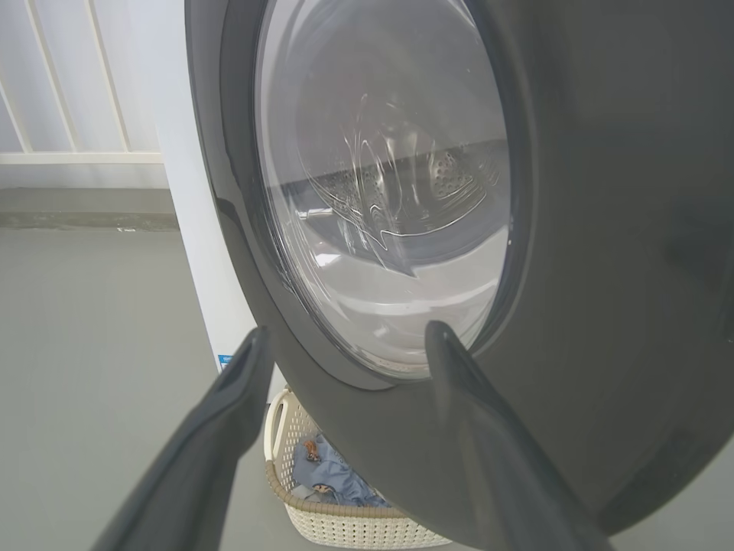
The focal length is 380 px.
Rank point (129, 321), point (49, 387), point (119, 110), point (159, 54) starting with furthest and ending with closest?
1. point (119, 110)
2. point (129, 321)
3. point (49, 387)
4. point (159, 54)

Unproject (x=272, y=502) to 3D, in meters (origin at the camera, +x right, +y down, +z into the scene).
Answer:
(-0.134, 0.321, 0.537)

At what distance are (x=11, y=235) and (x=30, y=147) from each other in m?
0.32

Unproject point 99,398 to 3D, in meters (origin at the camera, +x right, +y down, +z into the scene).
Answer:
(-0.488, 0.225, 0.676)

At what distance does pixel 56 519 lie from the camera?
49.8 centimetres

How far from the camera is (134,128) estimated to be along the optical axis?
3.675 feet

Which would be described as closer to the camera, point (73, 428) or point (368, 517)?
point (368, 517)

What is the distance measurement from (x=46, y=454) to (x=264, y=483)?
0.36 meters

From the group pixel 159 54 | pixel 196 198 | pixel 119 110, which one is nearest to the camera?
pixel 159 54

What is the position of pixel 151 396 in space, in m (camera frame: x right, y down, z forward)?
(-0.396, 0.221, 0.685)

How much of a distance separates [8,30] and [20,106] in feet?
0.68

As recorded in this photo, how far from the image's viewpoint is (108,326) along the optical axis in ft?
2.77

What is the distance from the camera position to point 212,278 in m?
0.52

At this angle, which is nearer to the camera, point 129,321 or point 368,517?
point 368,517

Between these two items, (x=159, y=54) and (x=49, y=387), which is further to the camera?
(x=49, y=387)

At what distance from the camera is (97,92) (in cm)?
105.6

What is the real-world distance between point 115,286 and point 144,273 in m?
0.08

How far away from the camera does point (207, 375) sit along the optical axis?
73.0cm

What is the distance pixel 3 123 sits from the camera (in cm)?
106.6

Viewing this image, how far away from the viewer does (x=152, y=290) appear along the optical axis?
97.1cm

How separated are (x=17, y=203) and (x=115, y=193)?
0.967 ft

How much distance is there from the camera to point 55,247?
1148 millimetres

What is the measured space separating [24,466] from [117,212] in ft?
2.78
